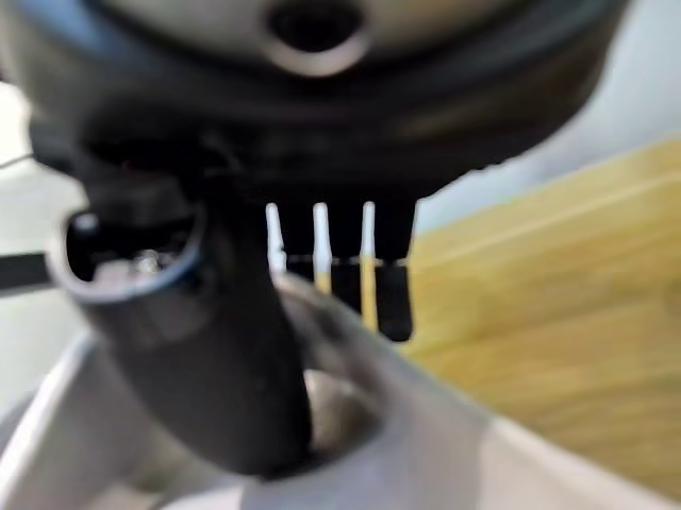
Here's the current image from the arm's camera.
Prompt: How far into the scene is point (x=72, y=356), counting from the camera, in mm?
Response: 98 millimeters.

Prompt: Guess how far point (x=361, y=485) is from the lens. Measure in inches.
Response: 3.1 inches.

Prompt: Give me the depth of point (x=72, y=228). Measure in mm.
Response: 54 millimeters.

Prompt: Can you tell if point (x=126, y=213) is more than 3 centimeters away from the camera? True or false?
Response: True.

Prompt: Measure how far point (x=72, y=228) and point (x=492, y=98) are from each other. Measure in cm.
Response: 6.9 centimeters.

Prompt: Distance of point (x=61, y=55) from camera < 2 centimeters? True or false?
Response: False.

